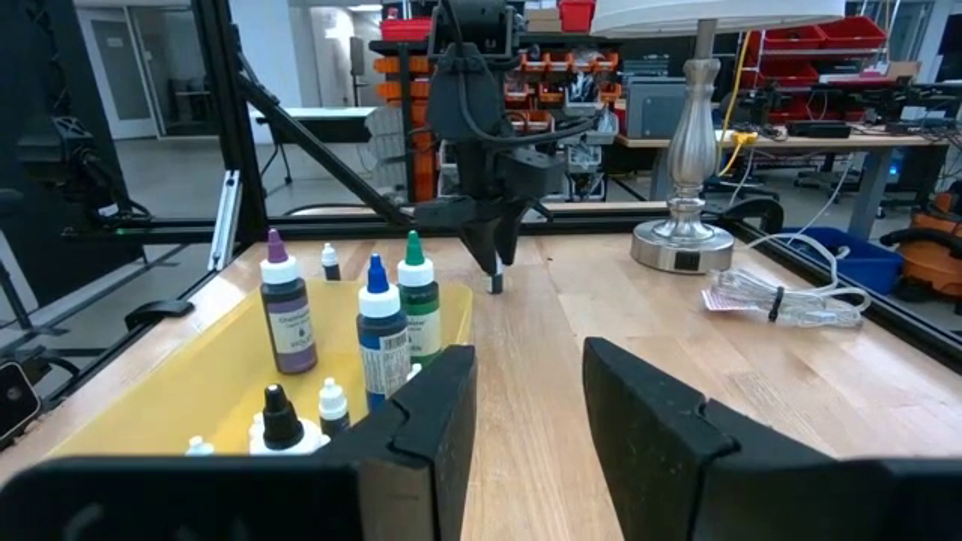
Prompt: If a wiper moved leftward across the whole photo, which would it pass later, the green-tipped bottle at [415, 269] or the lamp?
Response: the green-tipped bottle

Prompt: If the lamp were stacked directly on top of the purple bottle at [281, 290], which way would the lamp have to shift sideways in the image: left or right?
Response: left

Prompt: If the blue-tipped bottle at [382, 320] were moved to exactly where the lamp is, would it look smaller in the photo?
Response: yes

